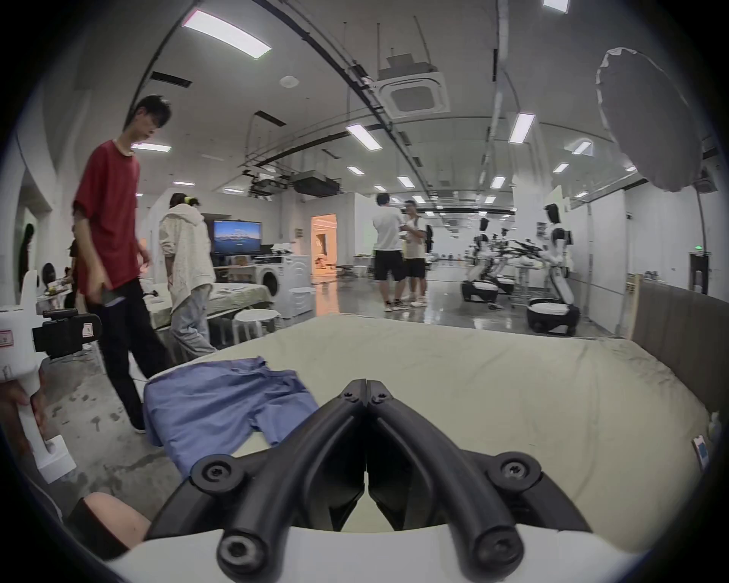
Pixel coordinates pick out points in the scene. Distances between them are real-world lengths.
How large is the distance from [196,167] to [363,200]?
671.1 centimetres

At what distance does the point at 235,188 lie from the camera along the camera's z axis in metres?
6.669

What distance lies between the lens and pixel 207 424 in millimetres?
345

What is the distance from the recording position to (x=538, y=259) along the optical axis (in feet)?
6.765

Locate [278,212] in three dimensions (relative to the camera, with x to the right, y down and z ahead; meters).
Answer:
(-3.433, -3.165, 7.820)

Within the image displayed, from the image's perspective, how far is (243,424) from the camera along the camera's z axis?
14.66 inches

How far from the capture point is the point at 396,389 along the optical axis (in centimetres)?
57.8

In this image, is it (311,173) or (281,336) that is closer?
(281,336)

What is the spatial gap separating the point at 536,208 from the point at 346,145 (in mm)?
6798

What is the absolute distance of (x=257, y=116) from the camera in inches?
178.83

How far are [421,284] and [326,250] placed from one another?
5701mm

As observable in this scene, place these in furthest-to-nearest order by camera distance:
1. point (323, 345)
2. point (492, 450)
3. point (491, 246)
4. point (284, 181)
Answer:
point (284, 181) > point (491, 246) > point (323, 345) > point (492, 450)

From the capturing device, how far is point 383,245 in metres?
2.986

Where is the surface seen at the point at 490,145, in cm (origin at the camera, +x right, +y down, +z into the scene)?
(383.6, -443.0, 485.1)

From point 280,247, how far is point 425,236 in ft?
6.886

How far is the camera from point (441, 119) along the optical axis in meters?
5.047

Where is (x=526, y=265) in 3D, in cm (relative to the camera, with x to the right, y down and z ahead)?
(288.1, -46.9, 314.6)

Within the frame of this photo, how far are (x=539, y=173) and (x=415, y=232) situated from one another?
499.2cm

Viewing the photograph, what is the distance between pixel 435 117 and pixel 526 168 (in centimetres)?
311.1

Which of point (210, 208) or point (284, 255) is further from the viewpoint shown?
point (210, 208)

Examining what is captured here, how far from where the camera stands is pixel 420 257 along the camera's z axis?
10.448 ft

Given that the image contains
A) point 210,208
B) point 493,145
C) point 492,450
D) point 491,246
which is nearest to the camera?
point 492,450

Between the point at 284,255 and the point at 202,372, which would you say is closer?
the point at 202,372
